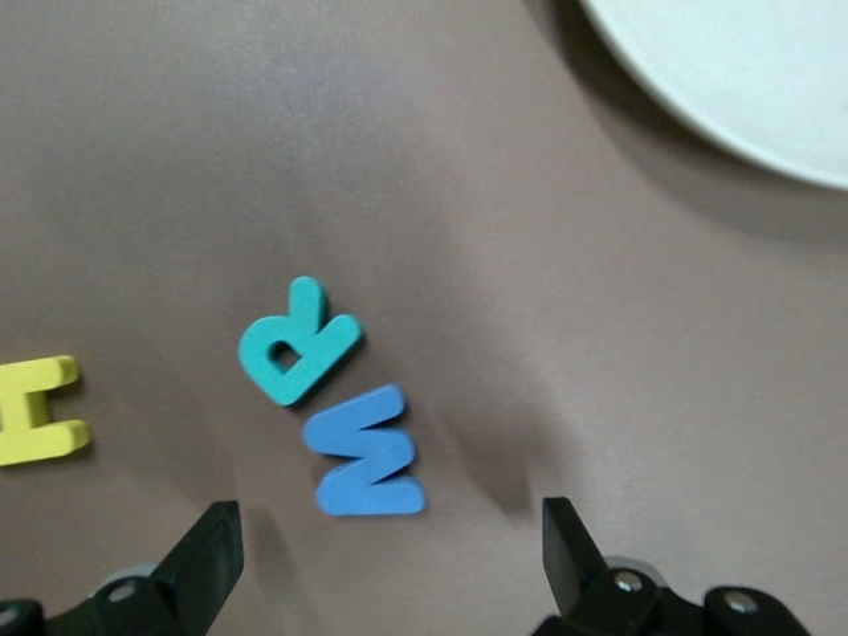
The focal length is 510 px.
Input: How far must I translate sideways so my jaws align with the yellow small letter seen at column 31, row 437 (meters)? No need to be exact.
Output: 0.11m to the left
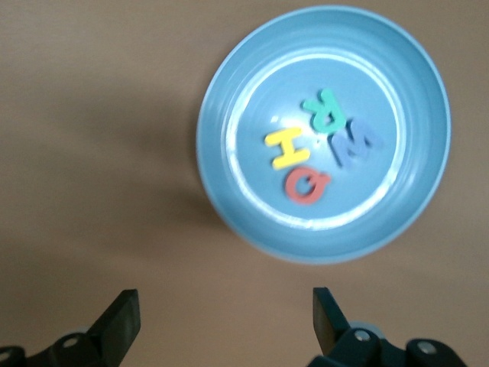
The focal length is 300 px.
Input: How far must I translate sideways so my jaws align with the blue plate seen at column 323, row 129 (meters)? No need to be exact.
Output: 0.07m to the right
